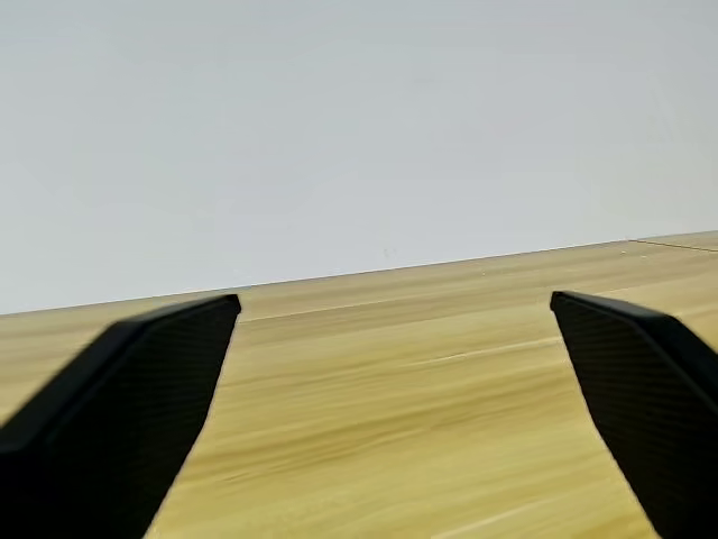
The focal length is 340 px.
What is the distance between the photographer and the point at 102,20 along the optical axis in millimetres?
548

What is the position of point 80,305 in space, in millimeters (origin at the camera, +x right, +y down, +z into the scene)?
(-574, 37, 674)

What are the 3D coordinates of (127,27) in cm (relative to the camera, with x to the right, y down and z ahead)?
(-40.3, -43.3, 55.9)

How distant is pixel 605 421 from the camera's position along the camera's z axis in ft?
0.250

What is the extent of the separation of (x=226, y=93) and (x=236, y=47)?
0.253 feet

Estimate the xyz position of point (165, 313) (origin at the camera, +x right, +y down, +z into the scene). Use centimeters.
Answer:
(-4.1, 0.5, 6.8)

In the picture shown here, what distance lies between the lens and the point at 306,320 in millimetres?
544

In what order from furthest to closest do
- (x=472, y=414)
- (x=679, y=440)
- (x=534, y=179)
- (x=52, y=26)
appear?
(x=534, y=179) > (x=52, y=26) > (x=472, y=414) > (x=679, y=440)

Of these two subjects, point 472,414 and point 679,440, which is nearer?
point 679,440

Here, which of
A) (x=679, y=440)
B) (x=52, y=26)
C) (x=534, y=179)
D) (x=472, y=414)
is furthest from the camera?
(x=534, y=179)

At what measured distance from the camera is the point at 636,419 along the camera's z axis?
0.065 m

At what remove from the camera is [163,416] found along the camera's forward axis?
0.213ft

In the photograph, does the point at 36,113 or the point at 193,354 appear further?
the point at 36,113

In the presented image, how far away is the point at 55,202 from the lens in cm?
61.5

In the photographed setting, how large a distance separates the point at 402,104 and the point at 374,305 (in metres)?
0.424

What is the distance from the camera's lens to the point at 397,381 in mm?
361

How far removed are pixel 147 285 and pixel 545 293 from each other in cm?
76.6

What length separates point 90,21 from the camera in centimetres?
54.4

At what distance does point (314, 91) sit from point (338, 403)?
23.22 inches

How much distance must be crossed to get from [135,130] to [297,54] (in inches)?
12.73

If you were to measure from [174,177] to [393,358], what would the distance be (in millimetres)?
547

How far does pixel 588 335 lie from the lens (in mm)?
81
